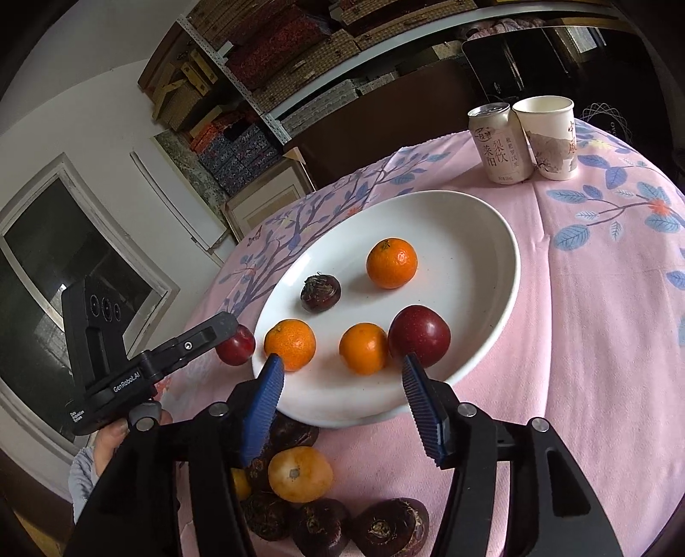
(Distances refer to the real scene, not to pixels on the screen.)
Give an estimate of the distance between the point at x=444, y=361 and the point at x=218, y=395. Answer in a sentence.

The estimated distance from the point at x=218, y=395 to the point at x=444, y=361 is 27.4 centimeters.

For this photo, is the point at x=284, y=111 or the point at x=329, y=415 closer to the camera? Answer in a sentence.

Of the point at x=284, y=111 and the point at x=329, y=415, the camera is closer to the point at x=329, y=415.

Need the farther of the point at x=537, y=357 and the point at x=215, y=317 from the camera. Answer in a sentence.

Of the point at x=537, y=357 and the point at x=215, y=317, the more distant from the viewpoint is the point at x=215, y=317.

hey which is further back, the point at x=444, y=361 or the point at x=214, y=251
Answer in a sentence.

Seen from the camera, of the point at x=444, y=361 and the point at x=214, y=251 the further one is the point at x=214, y=251.

